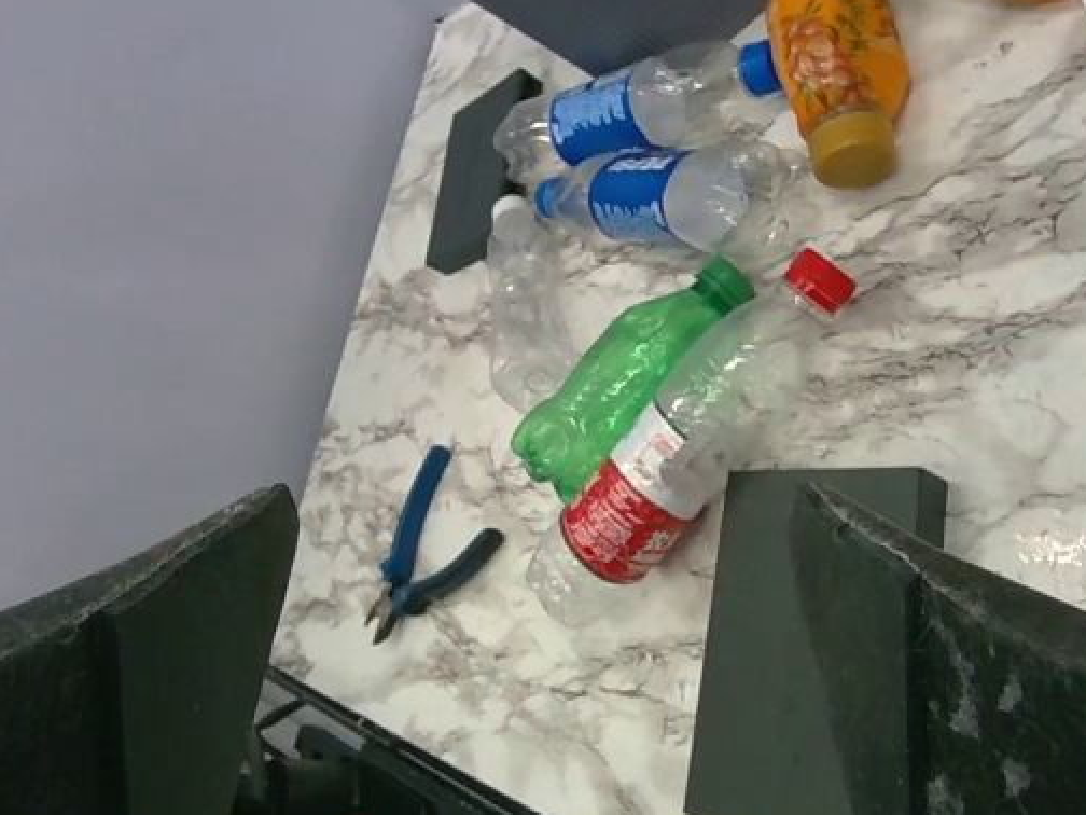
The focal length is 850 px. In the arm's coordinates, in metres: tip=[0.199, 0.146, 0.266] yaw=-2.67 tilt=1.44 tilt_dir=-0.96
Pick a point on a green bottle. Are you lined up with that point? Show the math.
Green bottle: at (619, 380)
Spot straight below the gripper: (1074, 681)
Offset right in the image ≈ -0.163 m
Offset up in the image ≈ 0.175 m
Image right, in the arm's axes = (cos(yaw), sin(yaw)) = (cos(-2.67), sin(-2.67)) = (-0.891, -0.454)
Image up, in the arm's axes = (-sin(yaw), cos(yaw)) = (0.454, -0.891)
Move = offset right * image right + offset up * image up = -0.163 * (-0.891, -0.454) + 0.175 * (0.454, -0.891) = (0.225, -0.082) m
Target = tip + move = (0.199, 0.146) + (0.225, -0.082) = (0.424, 0.064) m
Length of the move = sqrt(0.225^2 + (-0.082)^2) = 0.239 m
Lined up (within 0.02 m)? 0.239 >= 0.02, so no
